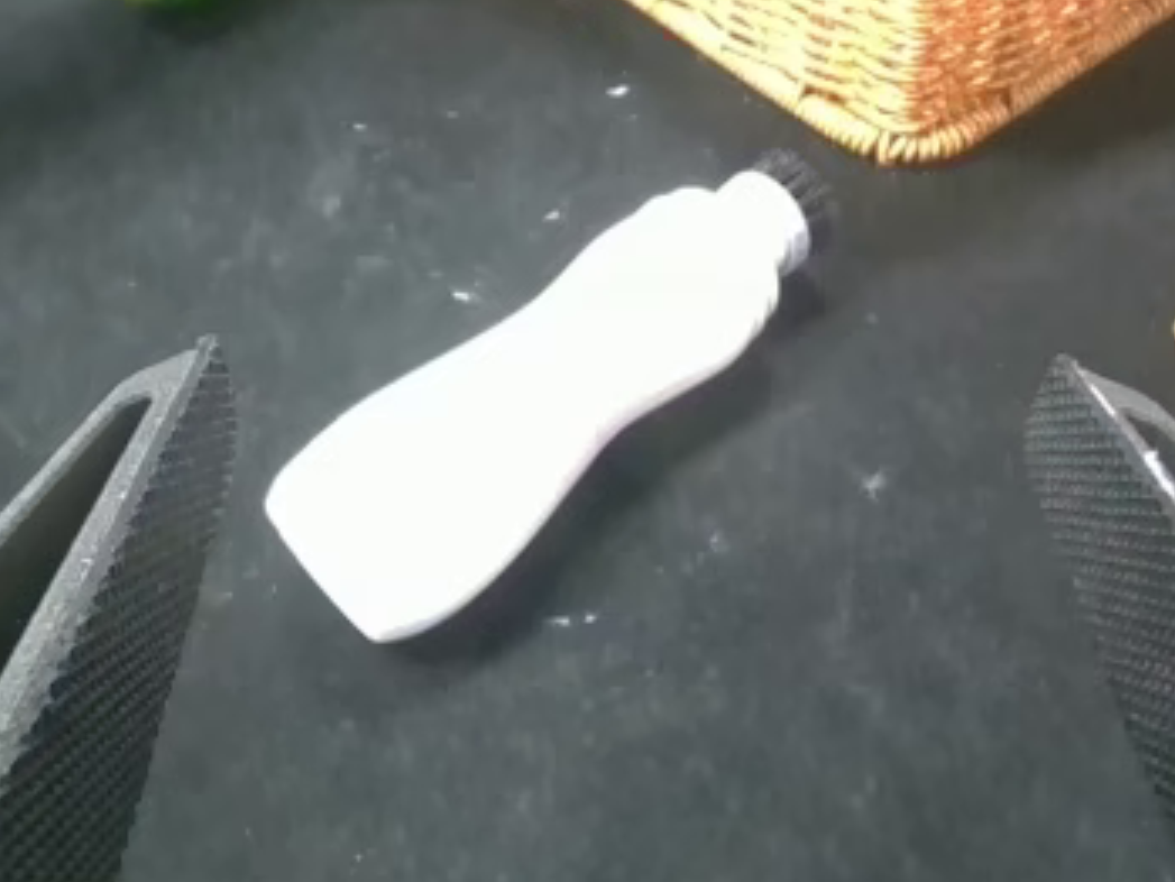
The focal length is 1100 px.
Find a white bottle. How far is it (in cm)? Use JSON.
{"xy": [425, 486], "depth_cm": 22.5}
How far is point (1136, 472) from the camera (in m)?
0.10
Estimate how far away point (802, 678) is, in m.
0.22
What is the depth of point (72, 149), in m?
0.36
